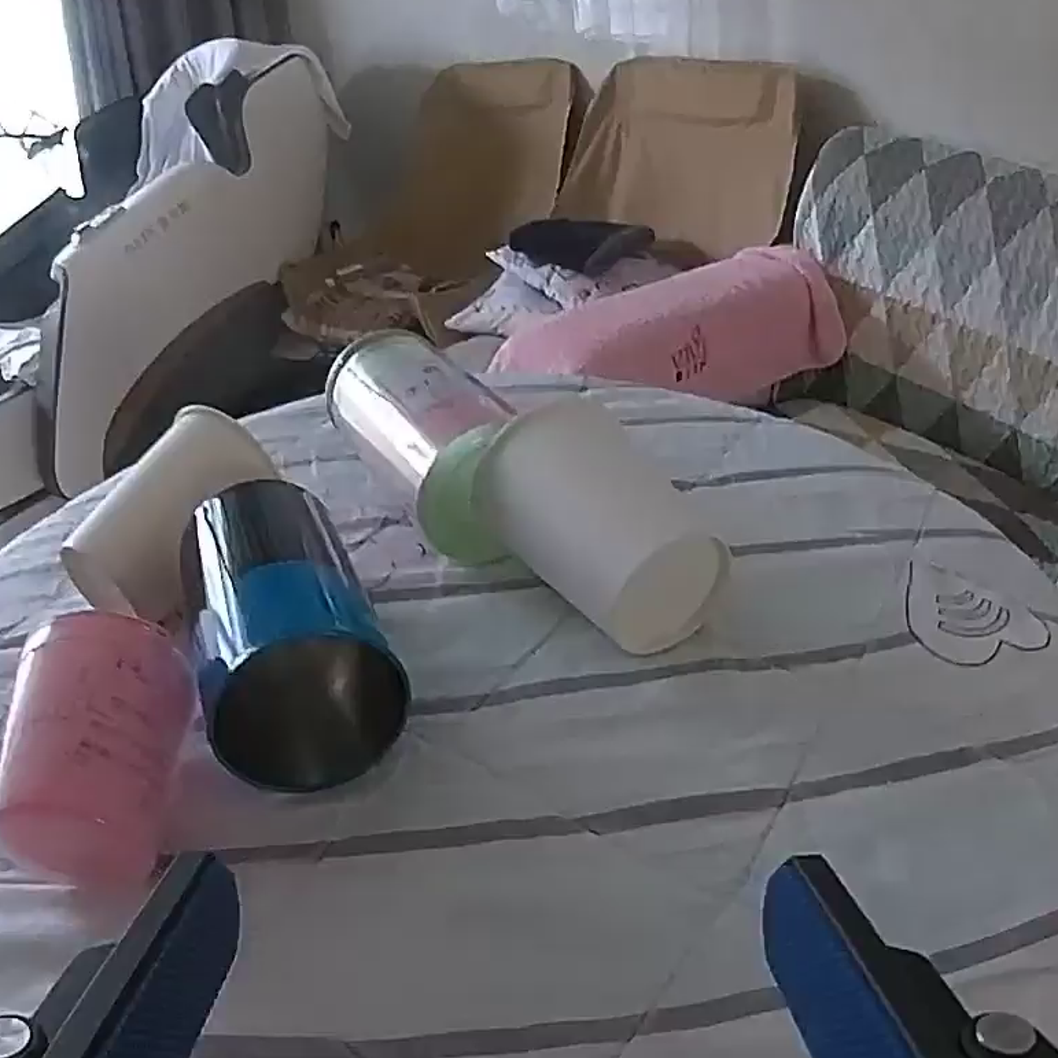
the blue-and-black metal cup @ (302, 678) span across:
5.8cm
depth of the pink cup @ (103, 703):
22.9cm
the pink towel @ (736, 325) observed depth:
107.3cm
